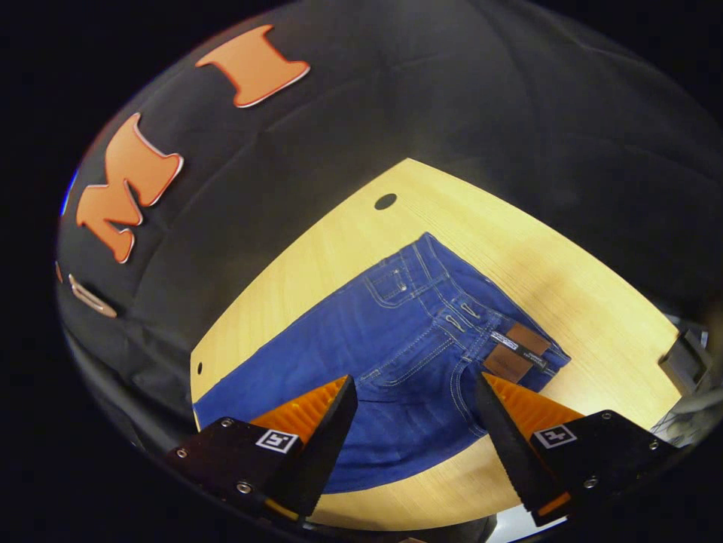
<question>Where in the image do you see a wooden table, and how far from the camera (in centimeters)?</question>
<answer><581, 294>, 18.1cm</answer>
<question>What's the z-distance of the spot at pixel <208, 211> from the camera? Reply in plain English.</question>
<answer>From where the picture was taken, the spot at pixel <208, 211> is about 45.7cm away.</answer>
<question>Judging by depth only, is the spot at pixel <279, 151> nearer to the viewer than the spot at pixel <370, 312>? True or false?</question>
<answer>false</answer>
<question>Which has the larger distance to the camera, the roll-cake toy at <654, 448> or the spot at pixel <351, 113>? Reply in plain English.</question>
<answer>I don't see the roll-cake toy anywhere in the frame.</answer>
